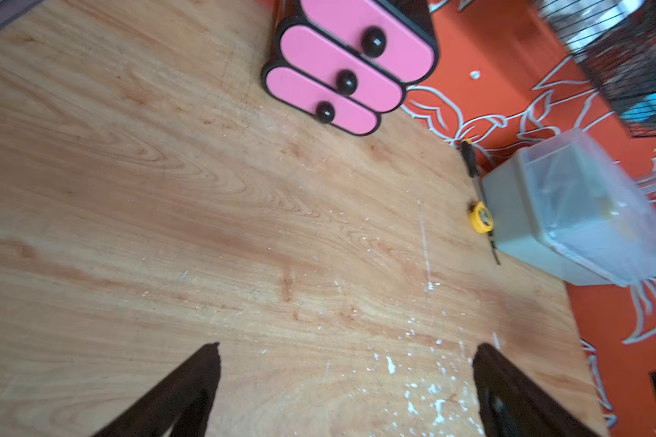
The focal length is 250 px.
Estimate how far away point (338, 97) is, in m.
0.370
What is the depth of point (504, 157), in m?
0.667
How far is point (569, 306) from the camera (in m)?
0.670
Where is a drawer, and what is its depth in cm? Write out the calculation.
Pixel: (288, 85)
Edge pixels: (262, 70), (374, 131)
Span in pixels = sqrt((374 - 262)^2 + (131 - 70)^2) = 128 px
Real span: about 19.1 cm
Depth = focal length * real span / span in pixels = 250 * 19.1 / 128 = 37.3 cm
